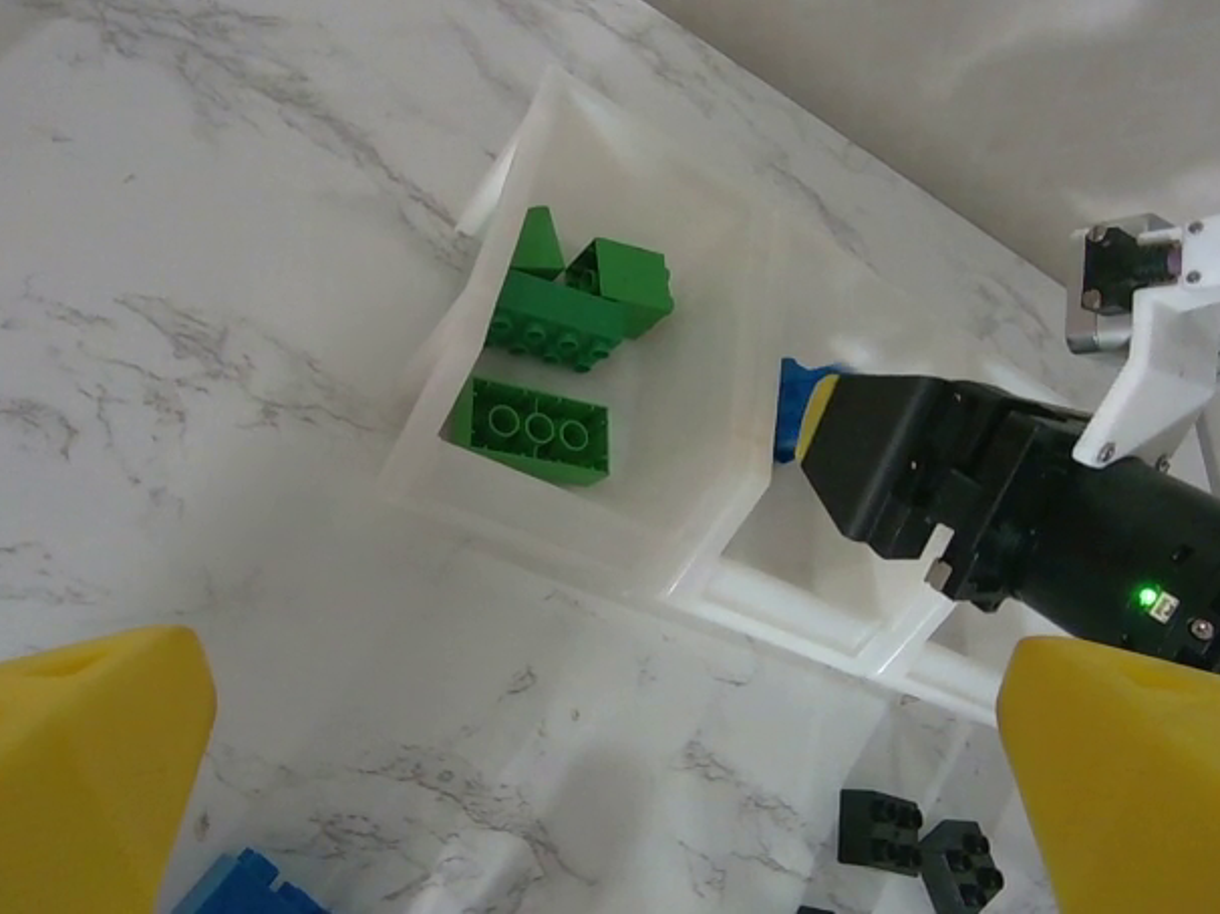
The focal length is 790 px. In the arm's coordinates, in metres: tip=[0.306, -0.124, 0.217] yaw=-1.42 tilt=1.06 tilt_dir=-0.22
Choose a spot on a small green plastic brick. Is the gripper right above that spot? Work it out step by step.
Small green plastic brick: at (629, 274)
Going straight down, the gripper lands at: (263, 738)
Offset right in the picture ≈ 0.115 m
Offset up in the picture ≈ 0.204 m
Picture right, in the arm's axes = (cos(yaw), sin(yaw)) = (cos(-1.42), sin(-1.42)) = (0.150, -0.989)
Picture up, in the arm's axes = (-sin(yaw), cos(yaw)) = (0.989, 0.150)
Move = offset right × picture right + offset up × picture up = 0.115 × (0.150, -0.989) + 0.204 × (0.989, 0.150) = (0.219, -0.083) m
Goal = tip + move = (0.306, -0.124) + (0.219, -0.083) = (0.525, -0.207) m
Distance to move = √(0.219² + (-0.083)²) = 0.234 m
Lined up (within 0.02 m)? 0.234 ≥ 0.02, so no
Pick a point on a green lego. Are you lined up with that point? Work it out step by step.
Green lego: at (540, 258)
Going straight down, the gripper lands at: (263, 738)
Offset right in the picture ≈ 0.070 m
Offset up in the picture ≈ 0.195 m
Picture right, in the arm's axes = (cos(yaw), sin(yaw)) = (cos(-1.42), sin(-1.42)) = (0.150, -0.989)
Picture up, in the arm's axes = (-sin(yaw), cos(yaw)) = (0.989, 0.150)
Move = offset right × picture right + offset up × picture up = 0.070 × (0.150, -0.989) + 0.195 × (0.989, 0.150) = (0.203, -0.040) m
Goal = tip + move = (0.306, -0.124) + (0.203, -0.040) = (0.509, -0.164) m
Distance to move = √(0.203² + (-0.040)²) = 0.207 m
Lined up (within 0.02 m)? 0.207 ≥ 0.02, so no
